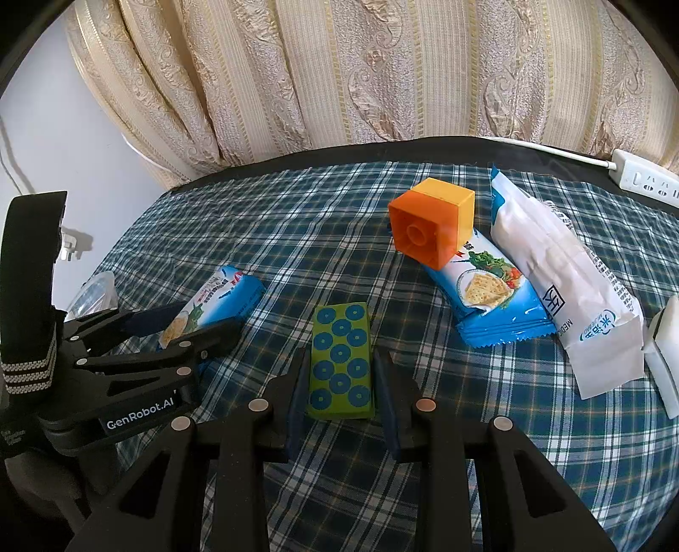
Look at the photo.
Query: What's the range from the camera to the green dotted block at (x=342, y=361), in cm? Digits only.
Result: 11.8
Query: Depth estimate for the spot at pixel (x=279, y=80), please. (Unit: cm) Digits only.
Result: 25.1
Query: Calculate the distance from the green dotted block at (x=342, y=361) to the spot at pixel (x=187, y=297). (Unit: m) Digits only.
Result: 0.172
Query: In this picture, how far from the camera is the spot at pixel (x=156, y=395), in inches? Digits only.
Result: 3.2
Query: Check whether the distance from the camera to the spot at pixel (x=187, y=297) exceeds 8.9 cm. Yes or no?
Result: yes
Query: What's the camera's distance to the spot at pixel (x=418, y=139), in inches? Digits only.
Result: 11.4
